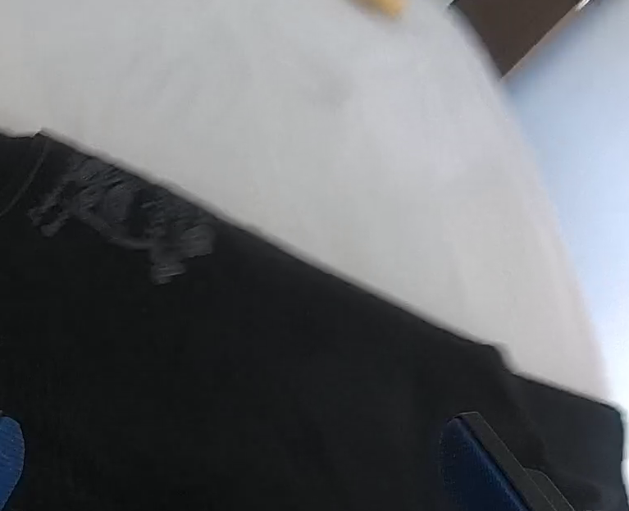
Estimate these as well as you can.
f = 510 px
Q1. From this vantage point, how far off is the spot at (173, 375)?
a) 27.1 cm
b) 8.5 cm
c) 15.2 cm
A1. a

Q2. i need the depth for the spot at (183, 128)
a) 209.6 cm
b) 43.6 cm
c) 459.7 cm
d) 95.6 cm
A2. b

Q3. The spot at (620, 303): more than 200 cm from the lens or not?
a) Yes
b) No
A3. b

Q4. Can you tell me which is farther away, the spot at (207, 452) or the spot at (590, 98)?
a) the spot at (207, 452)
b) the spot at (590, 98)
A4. b

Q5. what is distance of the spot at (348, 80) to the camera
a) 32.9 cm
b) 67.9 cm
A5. b

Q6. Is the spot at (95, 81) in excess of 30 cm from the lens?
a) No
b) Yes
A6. b

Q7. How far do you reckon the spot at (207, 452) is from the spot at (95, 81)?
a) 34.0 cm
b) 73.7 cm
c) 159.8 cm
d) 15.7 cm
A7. a

